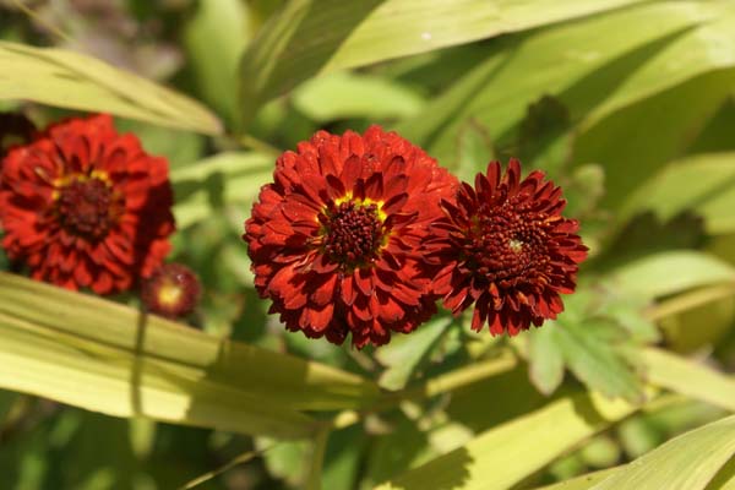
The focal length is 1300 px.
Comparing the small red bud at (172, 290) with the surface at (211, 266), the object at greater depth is the surface at (211, 266).
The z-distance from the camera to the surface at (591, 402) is 31.6 centimeters.
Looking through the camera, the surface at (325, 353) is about 32.0 centimeters away.
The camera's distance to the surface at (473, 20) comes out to 29.7 centimeters.
